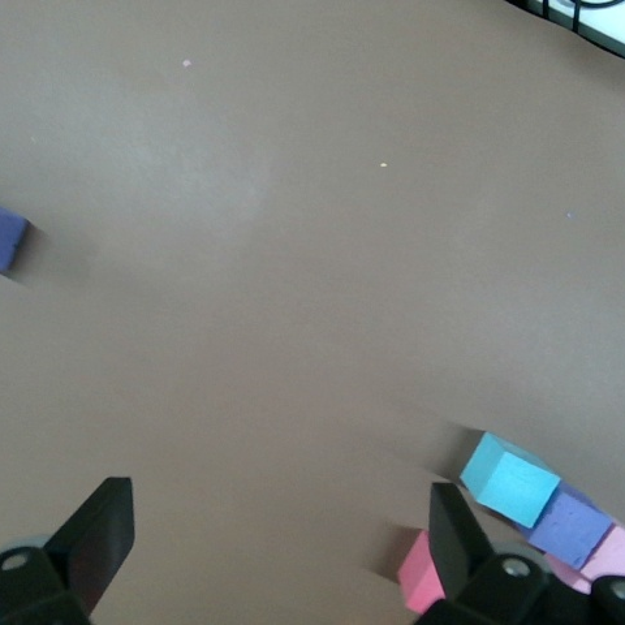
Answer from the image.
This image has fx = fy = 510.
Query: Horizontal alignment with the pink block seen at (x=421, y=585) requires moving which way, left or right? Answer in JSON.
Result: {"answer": "right"}
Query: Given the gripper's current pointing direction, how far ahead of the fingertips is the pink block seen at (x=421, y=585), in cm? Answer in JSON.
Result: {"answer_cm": 31.2}
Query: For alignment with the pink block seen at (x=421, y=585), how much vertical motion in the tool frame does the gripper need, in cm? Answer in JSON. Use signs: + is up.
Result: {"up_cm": -23.0}
